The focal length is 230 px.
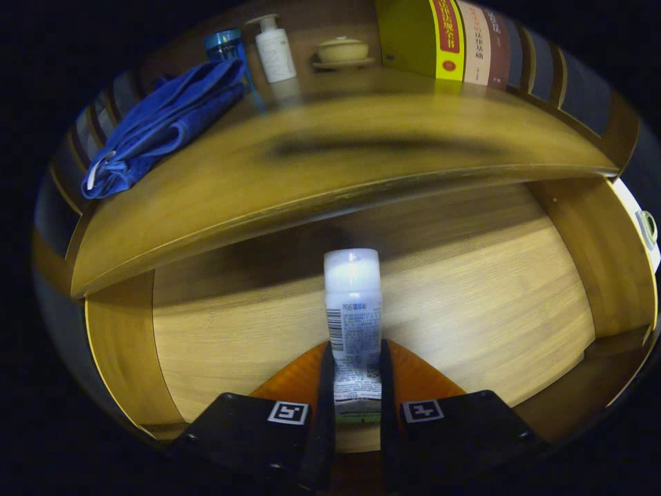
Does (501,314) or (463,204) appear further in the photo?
(463,204)

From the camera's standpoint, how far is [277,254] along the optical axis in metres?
0.168

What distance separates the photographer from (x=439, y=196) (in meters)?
0.170

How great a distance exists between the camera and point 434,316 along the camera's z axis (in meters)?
0.130

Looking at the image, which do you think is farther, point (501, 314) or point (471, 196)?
point (471, 196)

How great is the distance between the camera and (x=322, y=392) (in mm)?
73

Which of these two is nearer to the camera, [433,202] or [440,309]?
[440,309]

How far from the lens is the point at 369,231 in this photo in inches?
6.41

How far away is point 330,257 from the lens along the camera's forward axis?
0.116 meters

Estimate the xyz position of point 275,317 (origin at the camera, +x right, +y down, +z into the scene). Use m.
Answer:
(-0.040, 0.055, 0.149)

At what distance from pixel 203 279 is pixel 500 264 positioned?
0.240m

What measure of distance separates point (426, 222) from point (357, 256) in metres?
0.082

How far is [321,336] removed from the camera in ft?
0.460

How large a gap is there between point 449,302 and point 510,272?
0.061 metres

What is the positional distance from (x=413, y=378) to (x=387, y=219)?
126mm

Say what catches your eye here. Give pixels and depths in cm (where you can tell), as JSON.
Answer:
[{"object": "white tube", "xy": [353, 310], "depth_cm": 10.5}, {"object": "open drawer", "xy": [463, 289], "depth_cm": 13.4}, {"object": "blue towel", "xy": [168, 125]}, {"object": "desk", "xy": [326, 165]}]

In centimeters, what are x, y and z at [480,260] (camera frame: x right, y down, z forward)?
(11.0, 1.0, 14.0)

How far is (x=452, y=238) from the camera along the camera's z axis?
0.150m
